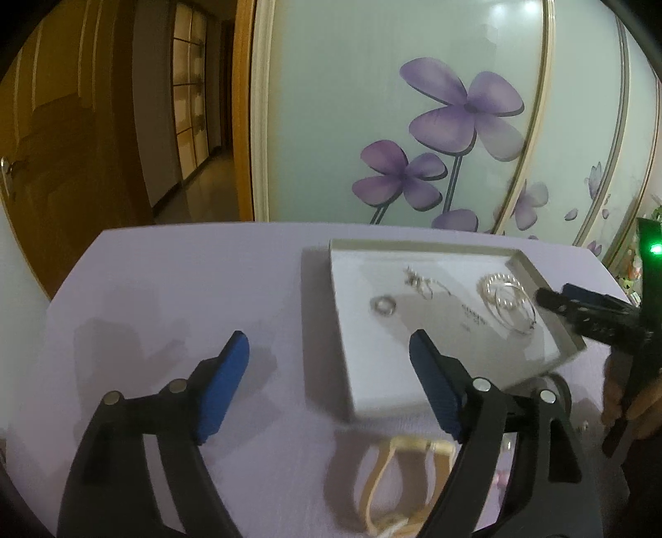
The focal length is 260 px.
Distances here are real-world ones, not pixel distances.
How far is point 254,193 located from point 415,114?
469 millimetres

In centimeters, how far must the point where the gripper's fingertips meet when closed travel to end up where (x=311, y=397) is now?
7.3

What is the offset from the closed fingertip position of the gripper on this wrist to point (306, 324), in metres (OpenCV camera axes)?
(-0.021, 0.014, 0.092)

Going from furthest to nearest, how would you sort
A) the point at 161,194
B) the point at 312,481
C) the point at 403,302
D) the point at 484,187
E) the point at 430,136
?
the point at 161,194, the point at 484,187, the point at 430,136, the point at 403,302, the point at 312,481

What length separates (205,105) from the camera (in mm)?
2413

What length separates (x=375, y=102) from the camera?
20.02 inches

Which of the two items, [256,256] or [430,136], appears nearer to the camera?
[256,256]

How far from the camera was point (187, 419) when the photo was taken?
0.059 meters

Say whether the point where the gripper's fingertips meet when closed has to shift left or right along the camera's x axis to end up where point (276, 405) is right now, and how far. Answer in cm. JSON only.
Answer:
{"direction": "left", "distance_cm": 3.9}

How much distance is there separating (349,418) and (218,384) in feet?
0.380

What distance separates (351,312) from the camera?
0.234 meters

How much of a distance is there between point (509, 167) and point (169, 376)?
95.2 centimetres

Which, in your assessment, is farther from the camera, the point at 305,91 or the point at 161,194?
the point at 161,194

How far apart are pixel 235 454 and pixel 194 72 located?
3168 millimetres

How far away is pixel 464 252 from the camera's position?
1.004 feet

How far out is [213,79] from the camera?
2.283 m

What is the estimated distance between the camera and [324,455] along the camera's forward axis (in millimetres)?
138

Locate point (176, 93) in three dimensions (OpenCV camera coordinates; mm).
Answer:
(-1438, -1641, 1605)

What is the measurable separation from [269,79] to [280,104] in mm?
73

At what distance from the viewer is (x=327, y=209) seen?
0.705m

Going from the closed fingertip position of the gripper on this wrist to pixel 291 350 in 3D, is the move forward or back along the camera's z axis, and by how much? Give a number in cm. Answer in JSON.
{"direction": "forward", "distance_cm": 7.0}

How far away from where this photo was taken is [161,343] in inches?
7.31

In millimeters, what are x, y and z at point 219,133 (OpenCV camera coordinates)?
(-1536, -1882, 2912)

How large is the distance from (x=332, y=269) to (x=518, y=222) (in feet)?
3.223

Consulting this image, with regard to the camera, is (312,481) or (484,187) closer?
(312,481)

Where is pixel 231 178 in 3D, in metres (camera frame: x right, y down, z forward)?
(-1.051, -0.965, 2.434)

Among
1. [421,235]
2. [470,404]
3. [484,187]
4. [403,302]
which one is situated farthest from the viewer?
[484,187]
